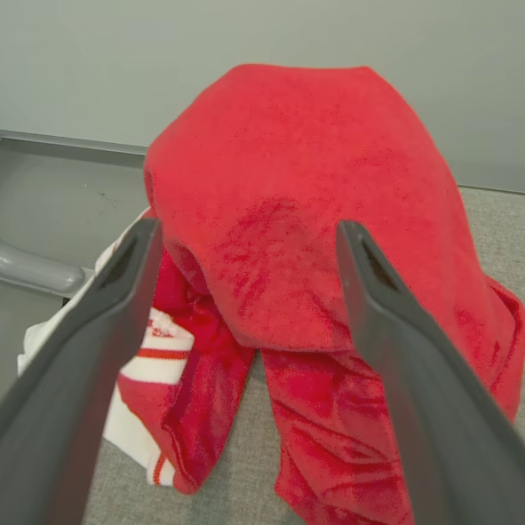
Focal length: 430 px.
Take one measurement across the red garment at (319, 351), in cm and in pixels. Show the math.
True size ~ 17.0 cm
Edge pixels: (296, 512), (361, 67)
Size in the image = sqrt((361 - 296)**2 + (512 - 67)**2) = 450 px
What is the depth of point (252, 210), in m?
0.141
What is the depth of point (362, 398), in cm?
14.4
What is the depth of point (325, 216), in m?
0.137
